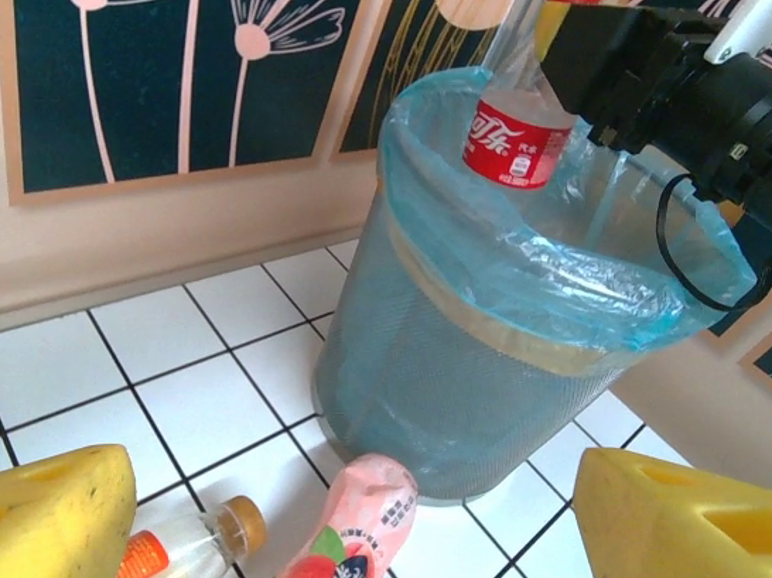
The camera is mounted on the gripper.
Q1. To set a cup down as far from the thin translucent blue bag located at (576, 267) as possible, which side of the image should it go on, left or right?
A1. left

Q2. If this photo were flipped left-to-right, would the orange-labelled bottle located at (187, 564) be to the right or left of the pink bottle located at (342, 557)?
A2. right

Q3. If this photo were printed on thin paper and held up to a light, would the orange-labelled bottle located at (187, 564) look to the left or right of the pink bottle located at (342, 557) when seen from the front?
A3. left

